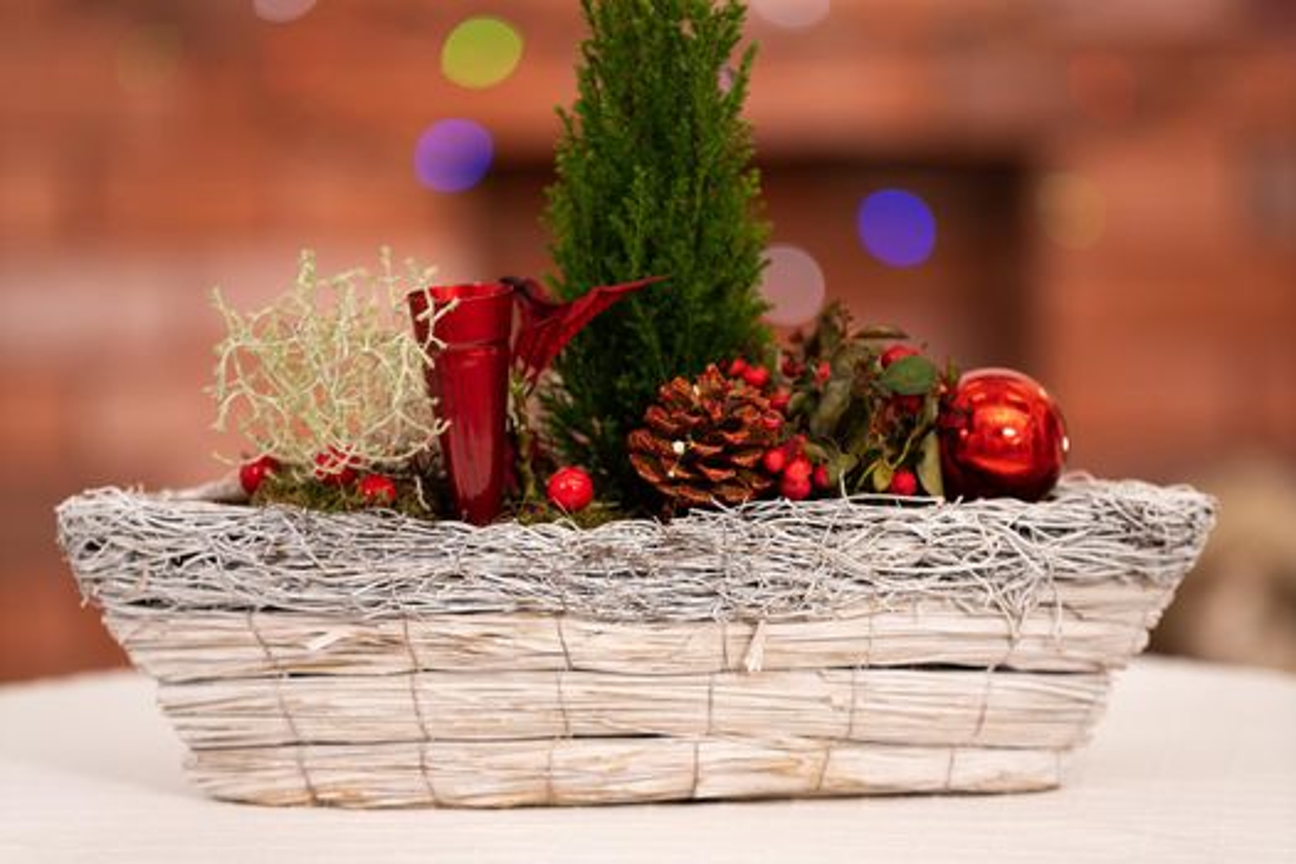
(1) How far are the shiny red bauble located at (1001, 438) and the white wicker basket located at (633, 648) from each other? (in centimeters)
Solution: 16.0
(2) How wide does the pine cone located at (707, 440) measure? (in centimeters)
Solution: 5.5
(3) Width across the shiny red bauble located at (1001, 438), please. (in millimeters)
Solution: 50
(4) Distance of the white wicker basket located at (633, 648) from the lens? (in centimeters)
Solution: 84.2
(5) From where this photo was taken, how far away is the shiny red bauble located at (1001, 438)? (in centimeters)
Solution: 88.3
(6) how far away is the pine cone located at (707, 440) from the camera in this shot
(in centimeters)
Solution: 85.7
